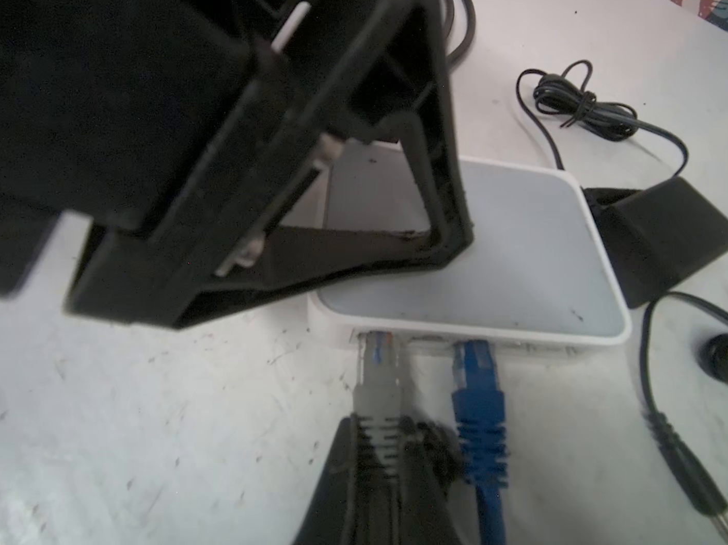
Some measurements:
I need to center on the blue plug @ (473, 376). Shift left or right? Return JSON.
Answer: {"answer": "right"}
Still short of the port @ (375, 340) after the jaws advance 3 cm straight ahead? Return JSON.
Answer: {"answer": false}
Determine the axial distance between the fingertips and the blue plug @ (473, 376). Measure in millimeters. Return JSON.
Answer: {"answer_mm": 9}
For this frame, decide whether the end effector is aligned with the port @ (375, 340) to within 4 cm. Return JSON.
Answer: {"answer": true}
